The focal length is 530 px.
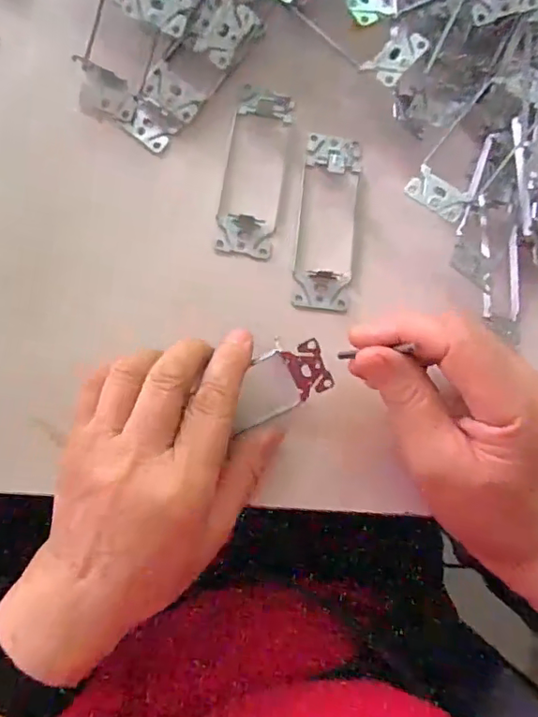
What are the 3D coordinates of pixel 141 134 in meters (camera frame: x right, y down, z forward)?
(-0.076, -0.134, 0.313)

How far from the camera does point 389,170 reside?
0.319m

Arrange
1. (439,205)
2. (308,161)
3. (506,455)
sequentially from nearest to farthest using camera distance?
(506,455)
(439,205)
(308,161)

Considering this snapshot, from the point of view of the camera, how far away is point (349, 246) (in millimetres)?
311

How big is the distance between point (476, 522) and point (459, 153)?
8.48 inches

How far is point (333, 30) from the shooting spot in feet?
1.038

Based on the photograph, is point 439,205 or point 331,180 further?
point 331,180

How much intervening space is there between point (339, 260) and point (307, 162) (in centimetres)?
6.2

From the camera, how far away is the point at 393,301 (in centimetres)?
30.2

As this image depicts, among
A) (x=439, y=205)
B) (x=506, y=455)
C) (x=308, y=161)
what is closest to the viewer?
(x=506, y=455)

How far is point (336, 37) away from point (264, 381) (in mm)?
212

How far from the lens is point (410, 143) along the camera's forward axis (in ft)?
1.056

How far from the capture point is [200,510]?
9.69 inches

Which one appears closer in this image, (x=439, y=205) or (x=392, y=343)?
(x=392, y=343)

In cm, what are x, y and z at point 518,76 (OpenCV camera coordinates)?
(14.0, -15.8, 29.5)

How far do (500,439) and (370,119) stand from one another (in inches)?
8.25

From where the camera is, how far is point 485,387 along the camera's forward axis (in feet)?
0.744

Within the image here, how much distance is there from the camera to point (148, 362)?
255mm

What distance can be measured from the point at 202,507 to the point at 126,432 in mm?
50

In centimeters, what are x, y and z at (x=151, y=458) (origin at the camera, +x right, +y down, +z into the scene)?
(-5.3, 4.5, 23.9)

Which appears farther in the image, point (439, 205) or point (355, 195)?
point (355, 195)

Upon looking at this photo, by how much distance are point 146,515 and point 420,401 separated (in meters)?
0.133

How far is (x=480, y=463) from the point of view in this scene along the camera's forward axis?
0.770 ft
